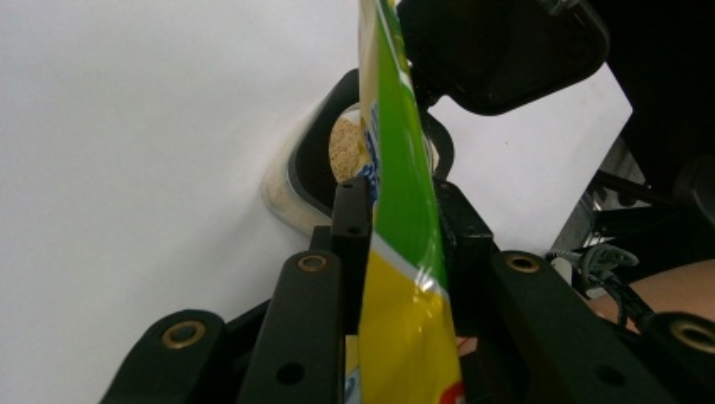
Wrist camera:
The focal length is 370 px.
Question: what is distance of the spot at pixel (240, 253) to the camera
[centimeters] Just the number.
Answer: 22.1

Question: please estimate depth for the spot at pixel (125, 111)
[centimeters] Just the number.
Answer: 20.3

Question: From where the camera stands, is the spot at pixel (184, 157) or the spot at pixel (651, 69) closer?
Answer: spot at pixel (184, 157)

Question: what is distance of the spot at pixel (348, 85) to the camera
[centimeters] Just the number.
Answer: 17.5

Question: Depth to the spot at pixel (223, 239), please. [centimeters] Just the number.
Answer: 21.7

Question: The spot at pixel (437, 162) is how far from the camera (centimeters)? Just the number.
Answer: 18.9

